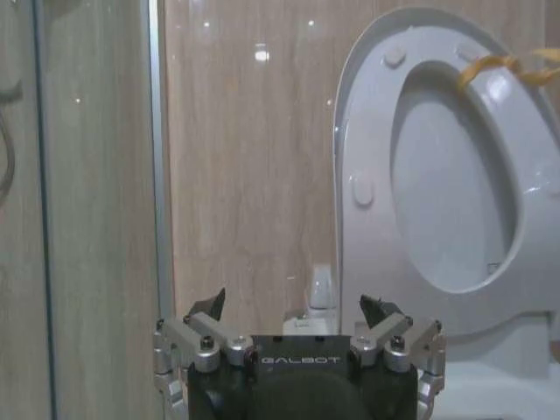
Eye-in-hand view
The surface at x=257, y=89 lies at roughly 0.80 m from the camera.
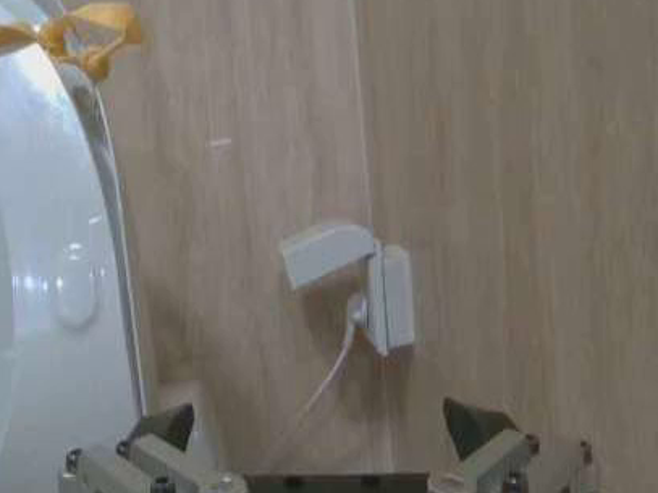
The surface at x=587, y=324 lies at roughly 0.34 m from the camera.
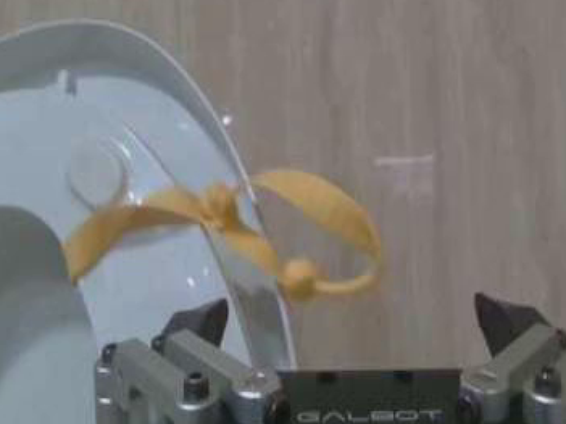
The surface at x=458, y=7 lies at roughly 0.62 m from the camera.
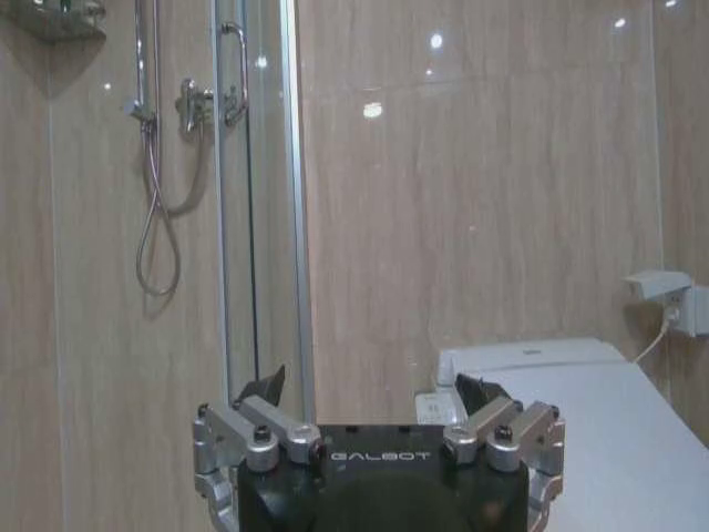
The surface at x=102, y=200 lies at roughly 1.24 m from the camera.
